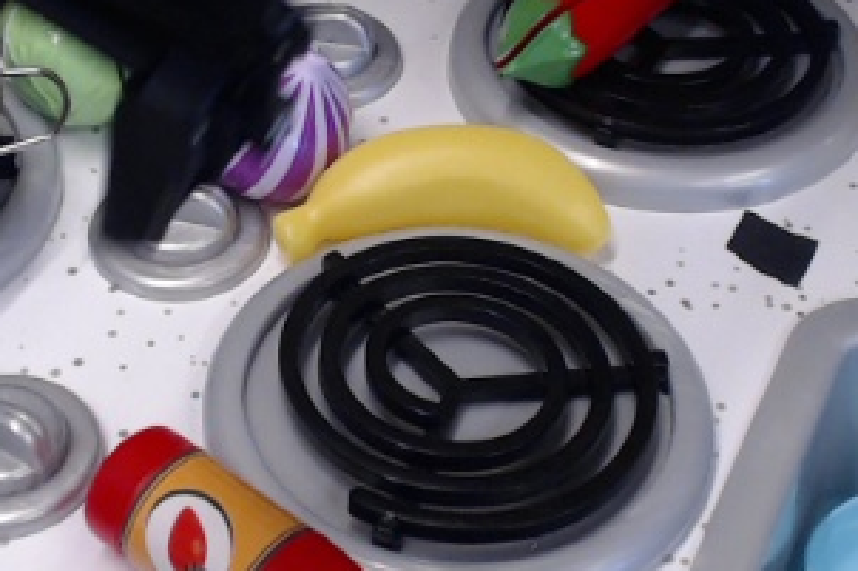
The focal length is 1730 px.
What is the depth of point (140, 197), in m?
0.32
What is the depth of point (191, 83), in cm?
29.6
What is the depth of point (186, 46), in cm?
29.6
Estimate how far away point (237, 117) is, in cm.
30.2
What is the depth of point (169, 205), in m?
0.32
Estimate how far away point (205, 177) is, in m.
0.34
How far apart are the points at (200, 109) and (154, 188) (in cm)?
2.3
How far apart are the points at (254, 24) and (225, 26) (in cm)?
0.5
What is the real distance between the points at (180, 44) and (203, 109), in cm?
1.2
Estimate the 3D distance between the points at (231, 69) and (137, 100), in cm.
1.7
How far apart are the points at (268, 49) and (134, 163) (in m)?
0.04
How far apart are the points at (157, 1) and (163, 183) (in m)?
0.04
